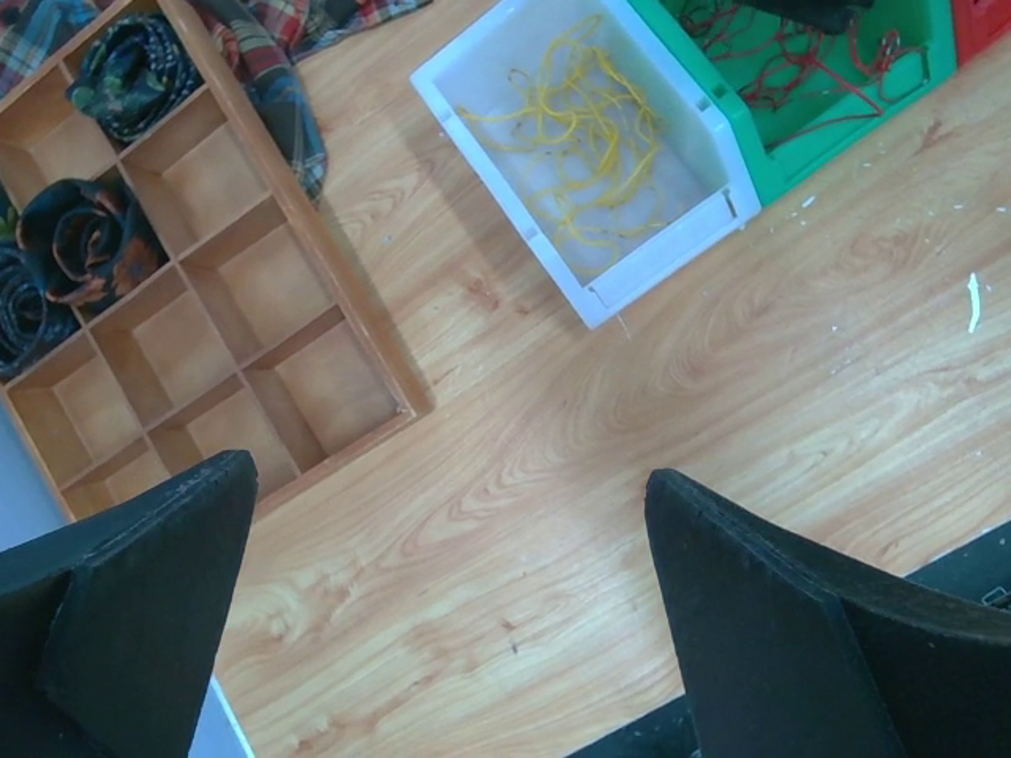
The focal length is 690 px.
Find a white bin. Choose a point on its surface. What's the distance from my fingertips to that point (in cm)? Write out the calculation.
Where the fingertips would meet: pixel (447, 471), depth ≈ 14.9 cm
White bin: pixel (654, 269), depth ≈ 40.1 cm
Ahead = object depth − fingertip depth = 40.1 − 14.9 = 25.2 cm
Right of the fingertips ≈ 12.0 cm
Down from the fingertips ≈ -8.7 cm
Distance = √(ahead² + right² + down²) = √(25.2² + 12.0² + (-8.7)²) = 29.2 cm
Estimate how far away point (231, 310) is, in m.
0.480
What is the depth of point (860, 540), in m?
0.395
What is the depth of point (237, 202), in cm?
49.0
